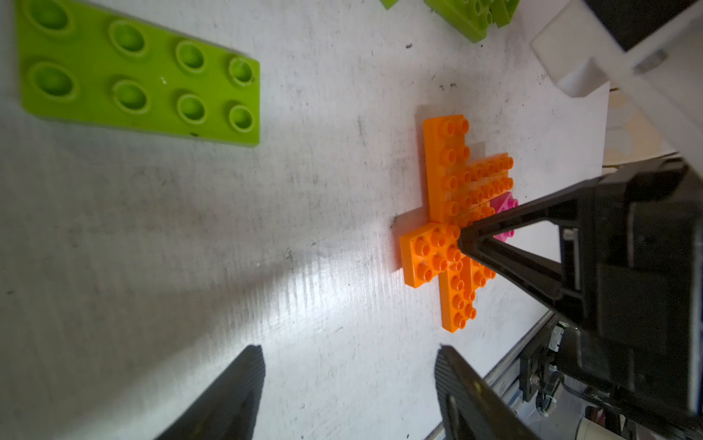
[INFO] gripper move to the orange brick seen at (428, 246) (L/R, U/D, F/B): right 2.0 in; up 0.0 in; forward 2.9 in
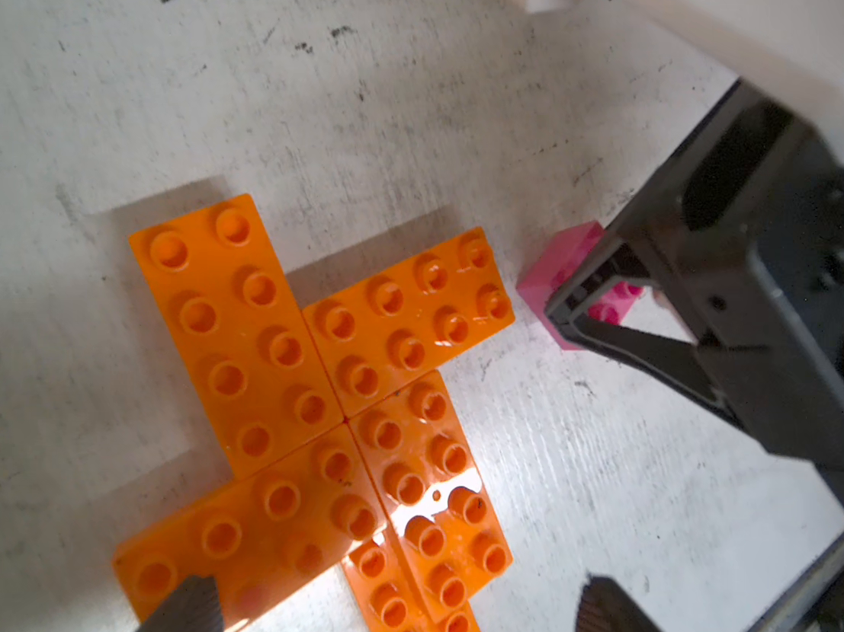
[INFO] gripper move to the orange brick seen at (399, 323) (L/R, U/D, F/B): right 0.0 in; up 0.8 in; forward 2.7 in
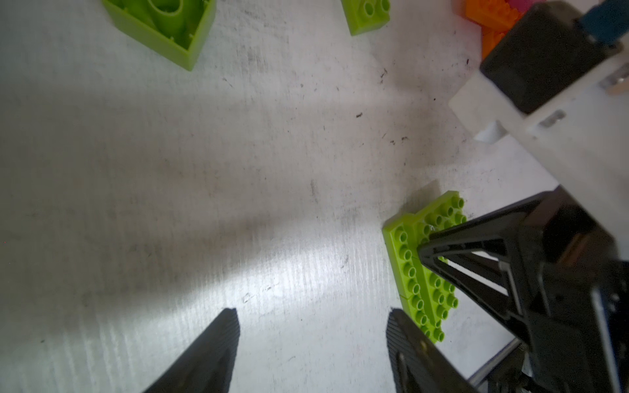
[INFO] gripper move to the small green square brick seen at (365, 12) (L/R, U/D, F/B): right 1.3 in; up 4.9 in; forward 4.5 in
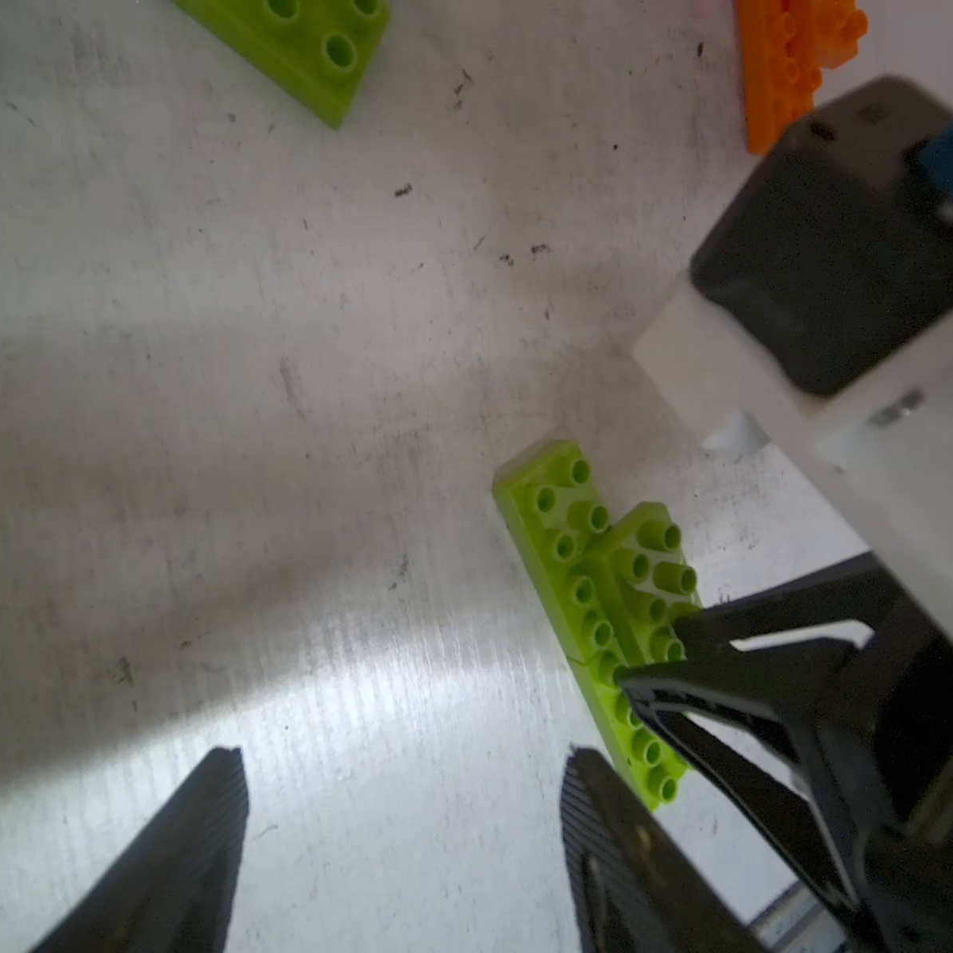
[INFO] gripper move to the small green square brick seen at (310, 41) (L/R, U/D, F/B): left 0.9 in; up 4.7 in; forward 4.0 in
